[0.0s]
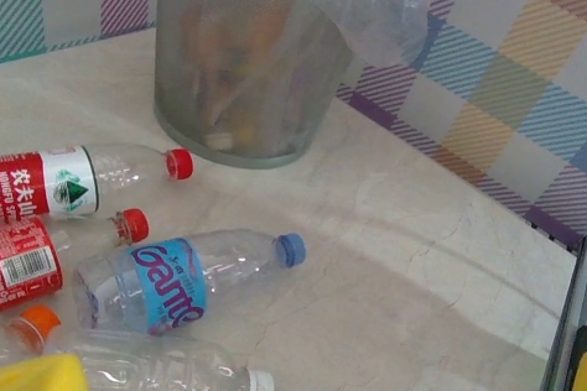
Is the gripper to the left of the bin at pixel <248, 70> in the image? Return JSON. {"result": false}
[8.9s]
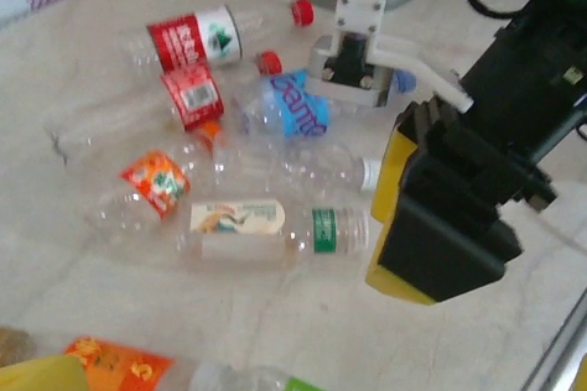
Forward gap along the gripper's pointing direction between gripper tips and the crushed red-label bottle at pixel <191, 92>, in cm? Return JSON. {"result_cm": 40.8}
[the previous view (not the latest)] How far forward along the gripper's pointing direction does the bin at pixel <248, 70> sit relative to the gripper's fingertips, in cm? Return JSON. {"result_cm": 43.2}
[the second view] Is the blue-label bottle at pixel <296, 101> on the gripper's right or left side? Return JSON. {"result": "left"}
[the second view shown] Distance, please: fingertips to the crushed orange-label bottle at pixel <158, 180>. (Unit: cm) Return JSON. {"result_cm": 36.9}
